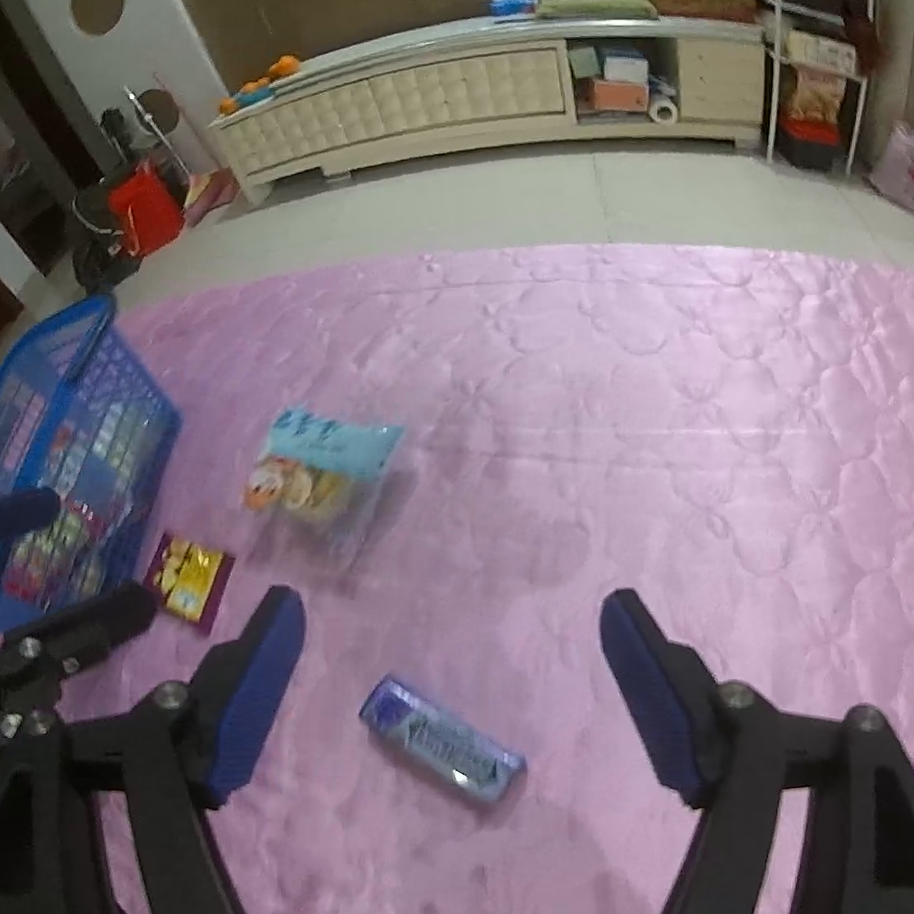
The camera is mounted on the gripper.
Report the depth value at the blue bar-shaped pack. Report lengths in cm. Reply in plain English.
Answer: The distance between the lens and the blue bar-shaped pack is 20.2 cm.
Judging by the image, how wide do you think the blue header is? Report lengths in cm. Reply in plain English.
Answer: The width across the blue header works out to 7.7 cm.
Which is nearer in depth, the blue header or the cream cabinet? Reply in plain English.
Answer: Of the blue header and the cream cabinet, the camera is closer to the blue header.
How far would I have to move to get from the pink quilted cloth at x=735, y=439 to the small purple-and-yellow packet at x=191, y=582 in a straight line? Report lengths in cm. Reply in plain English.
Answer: Taking depth into account, the pink quilted cloth and the small purple-and-yellow packet are 35.1 cm apart.
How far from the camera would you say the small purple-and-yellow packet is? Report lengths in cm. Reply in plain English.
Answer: The small purple-and-yellow packet is at a depth of 29.1 cm.
